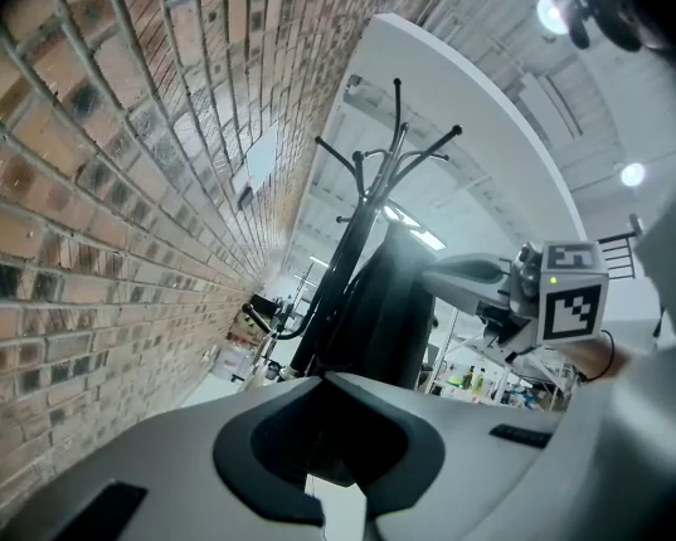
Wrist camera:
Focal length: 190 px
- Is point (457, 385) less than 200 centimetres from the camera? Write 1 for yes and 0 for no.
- 1
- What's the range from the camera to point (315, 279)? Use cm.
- 448.7 centimetres
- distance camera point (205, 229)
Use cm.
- 55.1 centimetres
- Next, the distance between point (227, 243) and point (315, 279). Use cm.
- 370.9 centimetres
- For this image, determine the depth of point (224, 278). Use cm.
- 99.6 centimetres
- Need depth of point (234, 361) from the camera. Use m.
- 1.837 metres
